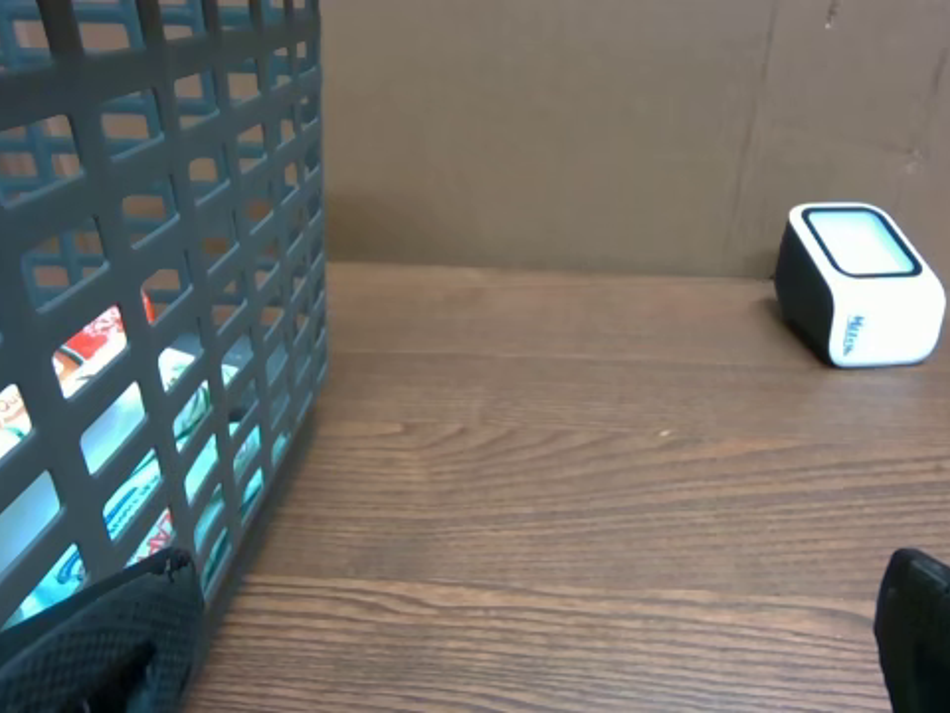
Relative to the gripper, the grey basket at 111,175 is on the left.
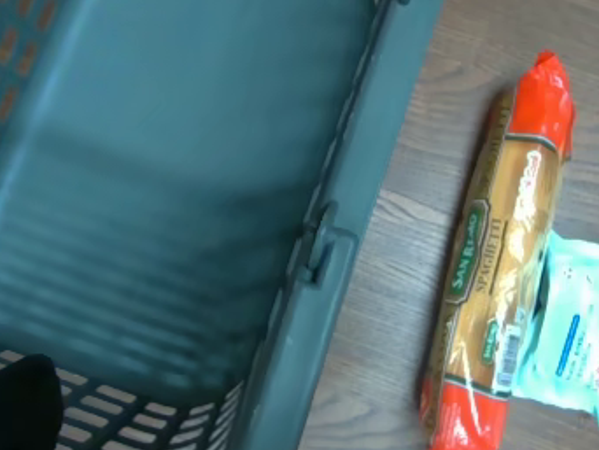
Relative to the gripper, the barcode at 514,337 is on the right.
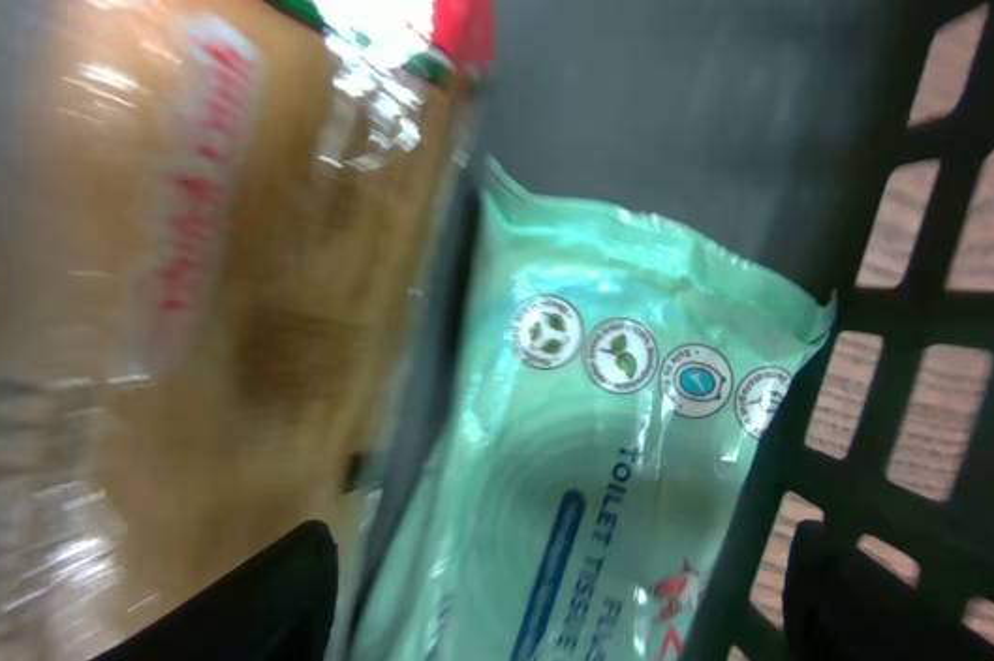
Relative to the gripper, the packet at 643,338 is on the right.
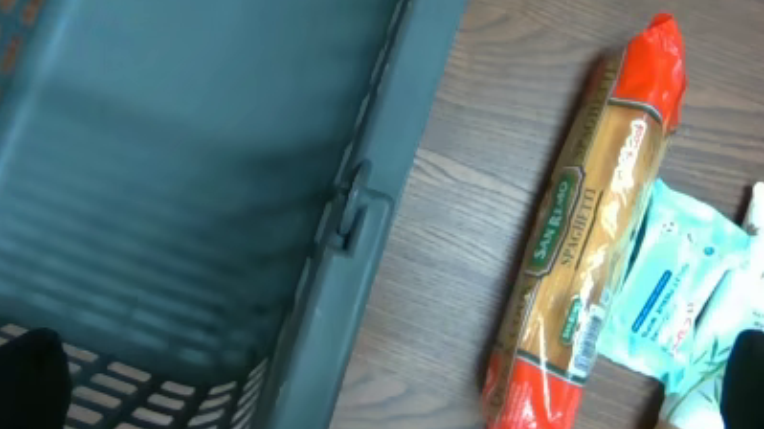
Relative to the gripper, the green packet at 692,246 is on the right.
